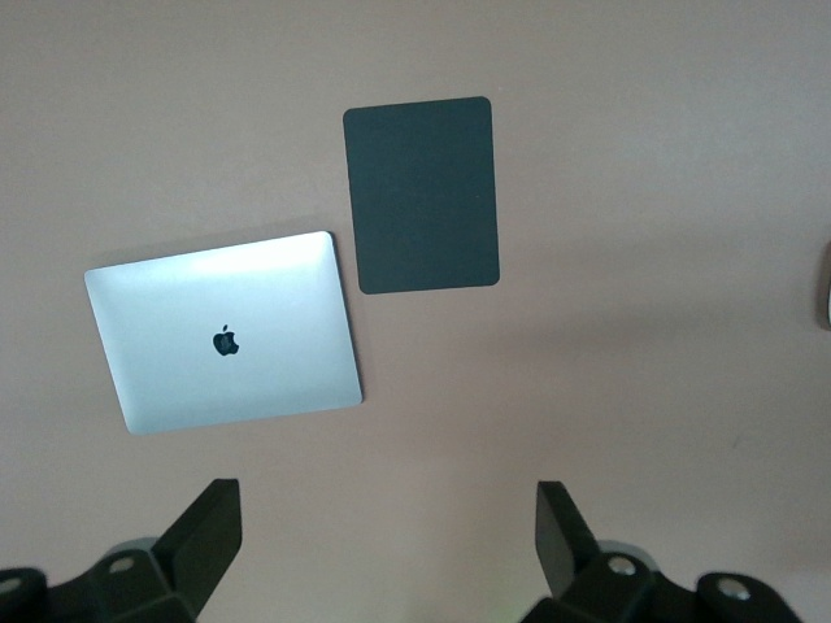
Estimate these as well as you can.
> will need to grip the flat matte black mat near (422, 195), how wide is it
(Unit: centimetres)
Just about 16.4cm.
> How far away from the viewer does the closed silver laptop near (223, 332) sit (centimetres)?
It's 60.3cm away.
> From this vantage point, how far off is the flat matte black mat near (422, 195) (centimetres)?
Roughly 57.2cm from the viewpoint.
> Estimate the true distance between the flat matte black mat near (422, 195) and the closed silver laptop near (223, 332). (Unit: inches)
Roughly 11.3in.
